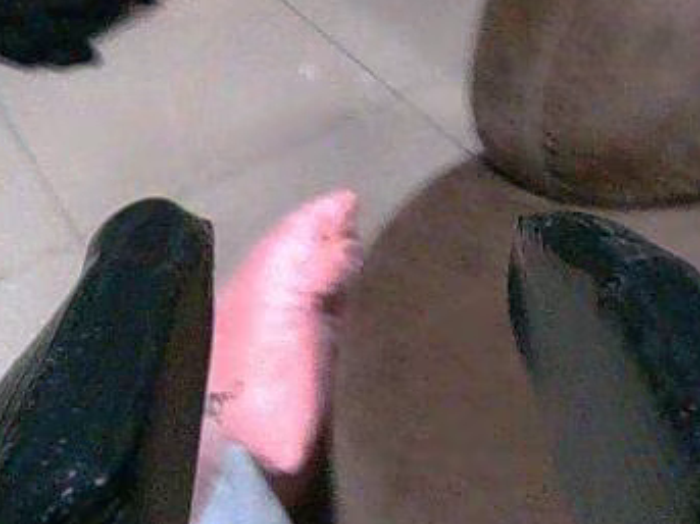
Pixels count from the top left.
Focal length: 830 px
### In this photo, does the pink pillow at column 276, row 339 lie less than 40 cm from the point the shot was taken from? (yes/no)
No.

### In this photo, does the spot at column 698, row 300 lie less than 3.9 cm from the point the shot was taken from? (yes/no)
No.

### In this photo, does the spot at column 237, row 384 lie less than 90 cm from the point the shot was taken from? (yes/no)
Yes.

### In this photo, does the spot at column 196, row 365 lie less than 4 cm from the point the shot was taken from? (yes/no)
No.

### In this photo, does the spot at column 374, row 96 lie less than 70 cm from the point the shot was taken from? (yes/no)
No.

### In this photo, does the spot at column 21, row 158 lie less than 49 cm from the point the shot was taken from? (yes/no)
No.

